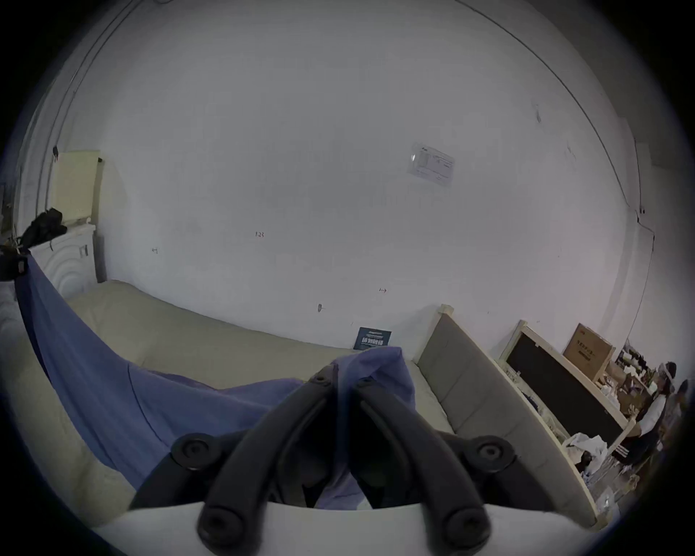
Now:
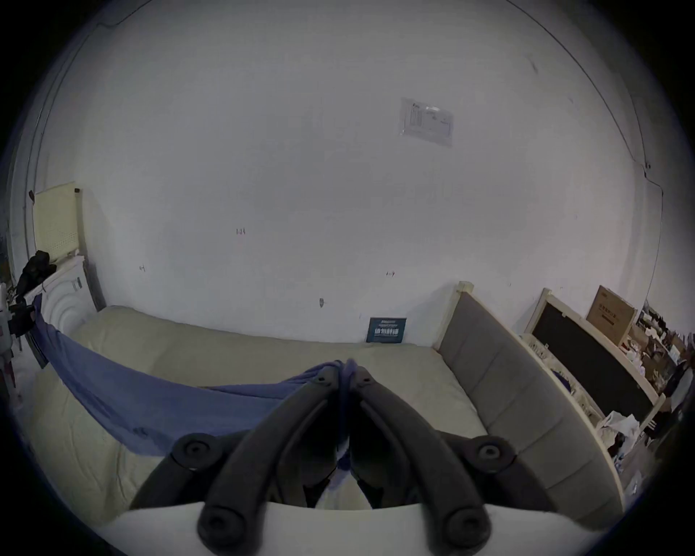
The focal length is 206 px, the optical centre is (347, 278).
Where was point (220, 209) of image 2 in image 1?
[243, 211]
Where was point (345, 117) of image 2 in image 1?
[364, 151]
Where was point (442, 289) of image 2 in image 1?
[425, 309]
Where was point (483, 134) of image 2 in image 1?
[479, 179]
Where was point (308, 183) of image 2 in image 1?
[325, 203]
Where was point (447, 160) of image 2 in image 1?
[444, 199]
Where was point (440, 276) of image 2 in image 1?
[425, 298]
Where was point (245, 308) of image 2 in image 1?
[249, 303]
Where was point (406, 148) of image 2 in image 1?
[410, 185]
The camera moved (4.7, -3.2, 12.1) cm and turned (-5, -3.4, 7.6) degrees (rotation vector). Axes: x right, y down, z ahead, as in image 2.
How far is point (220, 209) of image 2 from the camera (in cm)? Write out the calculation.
Match in image 1: (243, 211)
Lens distortion: too large to triangulate
Depth by eye ≈ 66.5 cm
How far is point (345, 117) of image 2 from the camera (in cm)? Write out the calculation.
Match in image 1: (364, 151)
Lens distortion: too large to triangulate
Depth by eye ≈ 58.5 cm
